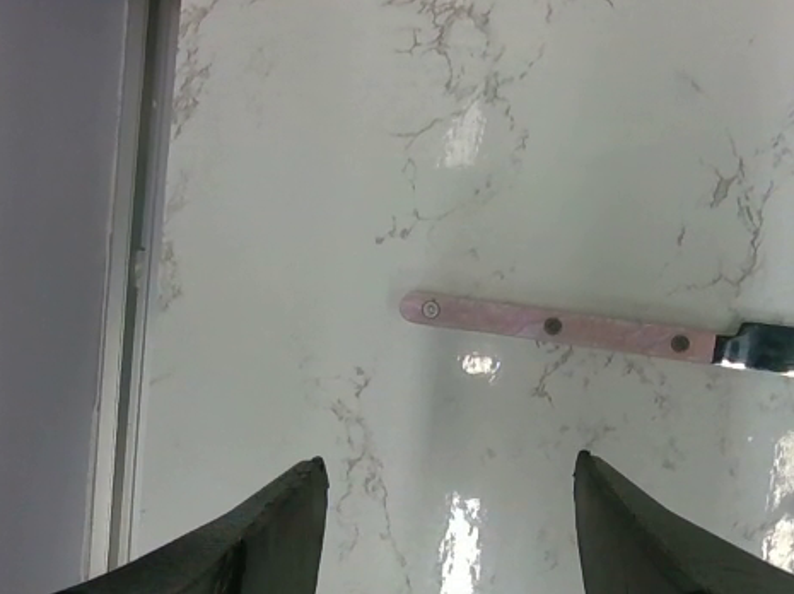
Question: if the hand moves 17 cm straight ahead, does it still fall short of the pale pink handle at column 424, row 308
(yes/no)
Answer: No

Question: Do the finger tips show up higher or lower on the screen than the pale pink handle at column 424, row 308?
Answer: Lower

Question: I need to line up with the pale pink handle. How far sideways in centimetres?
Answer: 1.0 cm to the left

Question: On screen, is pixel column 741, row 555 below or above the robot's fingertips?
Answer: Below

